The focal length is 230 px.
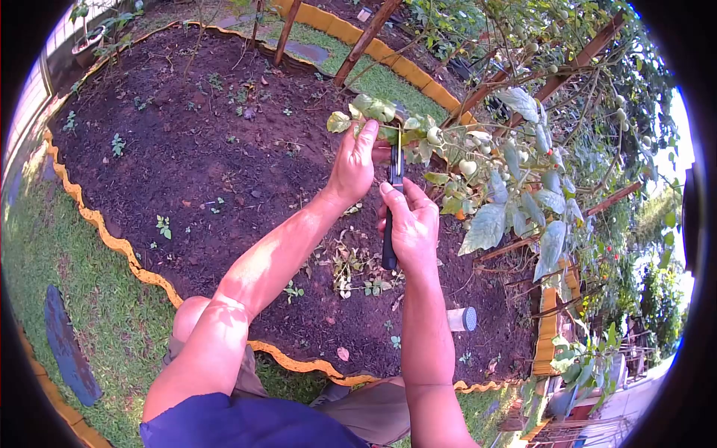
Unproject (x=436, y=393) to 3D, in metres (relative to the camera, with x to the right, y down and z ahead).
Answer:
(0.132, 0.266, 0.257)

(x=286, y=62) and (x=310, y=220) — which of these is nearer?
(x=310, y=220)

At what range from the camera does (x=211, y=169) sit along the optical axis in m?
0.598

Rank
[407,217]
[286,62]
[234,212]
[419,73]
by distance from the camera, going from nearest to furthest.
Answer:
[407,217] → [234,212] → [286,62] → [419,73]

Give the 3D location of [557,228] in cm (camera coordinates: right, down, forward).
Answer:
(13.8, 0.6, 10.5)

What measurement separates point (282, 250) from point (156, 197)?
0.517 metres

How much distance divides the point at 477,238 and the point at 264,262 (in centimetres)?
26.8

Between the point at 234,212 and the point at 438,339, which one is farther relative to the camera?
the point at 234,212

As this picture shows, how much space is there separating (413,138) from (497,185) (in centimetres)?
17.9

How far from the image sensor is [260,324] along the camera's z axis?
533 mm

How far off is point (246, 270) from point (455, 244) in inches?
37.56

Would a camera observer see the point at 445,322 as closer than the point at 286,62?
Yes

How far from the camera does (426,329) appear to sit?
0.943 ft

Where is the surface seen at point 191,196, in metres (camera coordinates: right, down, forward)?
(-0.463, -0.069, 0.552)

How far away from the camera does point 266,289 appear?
0.315m

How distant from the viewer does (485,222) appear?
0.134 metres

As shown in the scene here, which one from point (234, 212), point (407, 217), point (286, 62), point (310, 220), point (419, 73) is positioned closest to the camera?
point (407, 217)

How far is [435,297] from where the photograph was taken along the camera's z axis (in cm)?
28.0

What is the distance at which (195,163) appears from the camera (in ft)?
1.907

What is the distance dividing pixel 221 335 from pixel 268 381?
0.549 meters

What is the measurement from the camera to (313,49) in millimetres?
1137

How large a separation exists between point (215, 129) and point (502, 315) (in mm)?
1659

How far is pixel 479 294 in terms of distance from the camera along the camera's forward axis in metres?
1.070
